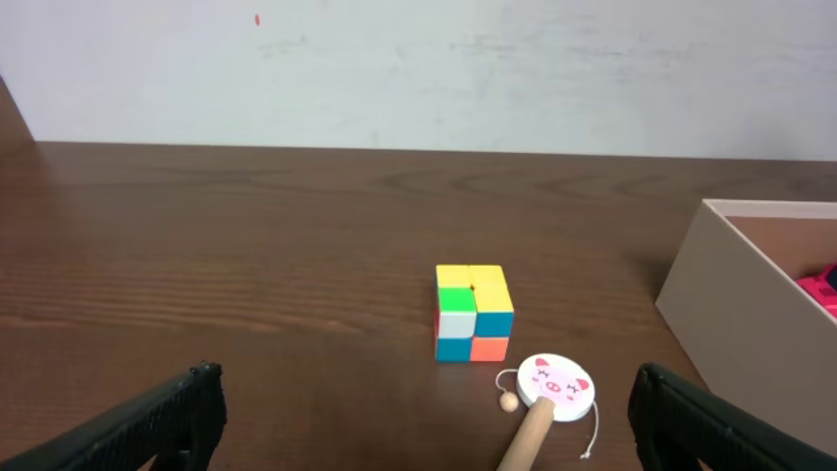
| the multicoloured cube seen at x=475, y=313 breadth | 5 cm |
